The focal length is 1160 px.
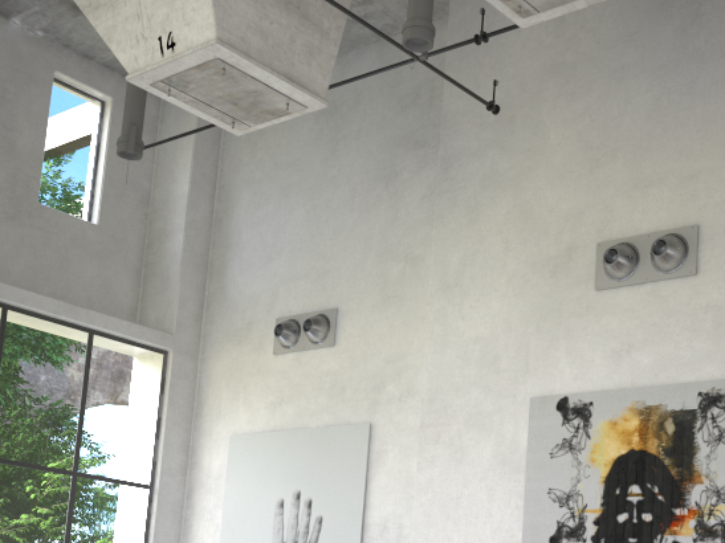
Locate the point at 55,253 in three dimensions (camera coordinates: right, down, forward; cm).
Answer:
(-379, -19, 1489)

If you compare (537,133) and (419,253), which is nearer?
(537,133)

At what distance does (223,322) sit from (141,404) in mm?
21450

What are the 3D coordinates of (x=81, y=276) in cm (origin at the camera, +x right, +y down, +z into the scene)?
(-354, 9, 1512)

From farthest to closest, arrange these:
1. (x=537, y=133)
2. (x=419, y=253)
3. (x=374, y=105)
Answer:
(x=374, y=105)
(x=419, y=253)
(x=537, y=133)

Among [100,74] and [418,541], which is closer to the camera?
[418,541]

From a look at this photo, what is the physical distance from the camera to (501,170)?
1206 cm

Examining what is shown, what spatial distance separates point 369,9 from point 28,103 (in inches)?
173

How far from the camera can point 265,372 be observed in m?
14.3

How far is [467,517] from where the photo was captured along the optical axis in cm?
1106

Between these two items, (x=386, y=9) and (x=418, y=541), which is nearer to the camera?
(x=418, y=541)

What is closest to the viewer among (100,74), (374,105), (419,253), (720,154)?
(720,154)

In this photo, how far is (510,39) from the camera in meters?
12.5

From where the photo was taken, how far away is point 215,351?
49.5 feet

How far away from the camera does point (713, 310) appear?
32.6ft

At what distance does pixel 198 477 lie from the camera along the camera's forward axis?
1466 centimetres

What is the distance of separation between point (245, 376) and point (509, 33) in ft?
17.1

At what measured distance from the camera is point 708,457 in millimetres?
9526

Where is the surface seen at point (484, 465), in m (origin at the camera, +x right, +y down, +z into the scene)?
(1.18, 1.87, 11.11)

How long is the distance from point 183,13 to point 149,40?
0.45 m

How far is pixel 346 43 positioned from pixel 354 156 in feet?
4.75

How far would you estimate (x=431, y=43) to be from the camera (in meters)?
8.47

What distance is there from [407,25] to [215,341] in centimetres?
751
